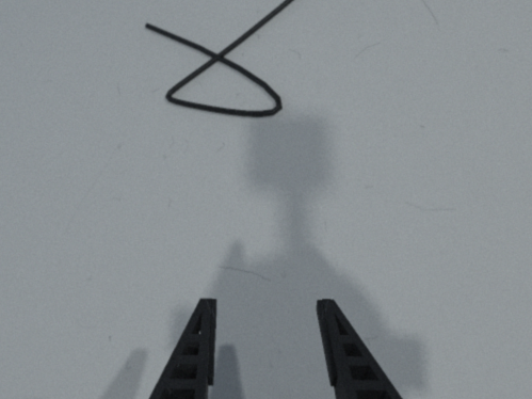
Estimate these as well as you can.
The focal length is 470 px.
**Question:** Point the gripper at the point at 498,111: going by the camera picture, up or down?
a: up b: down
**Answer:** a

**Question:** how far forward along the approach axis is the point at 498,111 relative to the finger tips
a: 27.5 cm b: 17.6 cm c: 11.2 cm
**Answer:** c

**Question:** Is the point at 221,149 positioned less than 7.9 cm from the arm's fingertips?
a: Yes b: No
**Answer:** b

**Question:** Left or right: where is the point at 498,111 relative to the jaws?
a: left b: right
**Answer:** b

